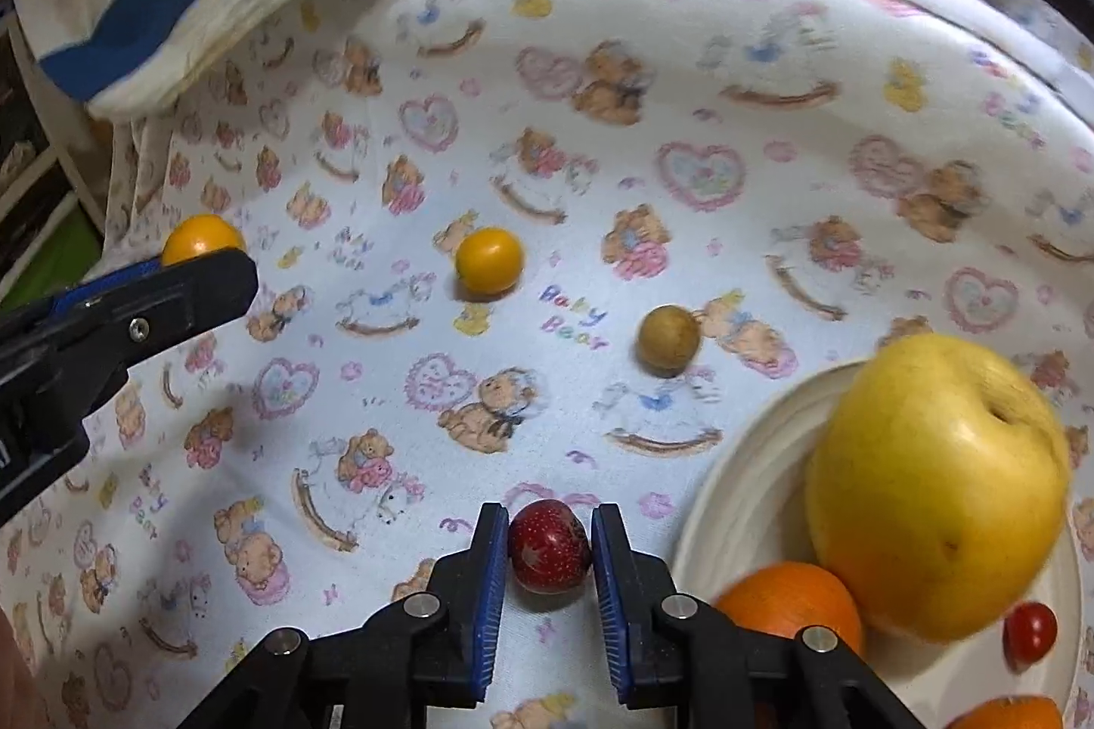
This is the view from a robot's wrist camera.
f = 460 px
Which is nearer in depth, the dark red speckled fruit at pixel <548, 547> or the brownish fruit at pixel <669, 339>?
dark red speckled fruit

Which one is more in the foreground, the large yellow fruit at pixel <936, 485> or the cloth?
large yellow fruit

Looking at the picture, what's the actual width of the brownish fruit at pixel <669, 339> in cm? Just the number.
2.3

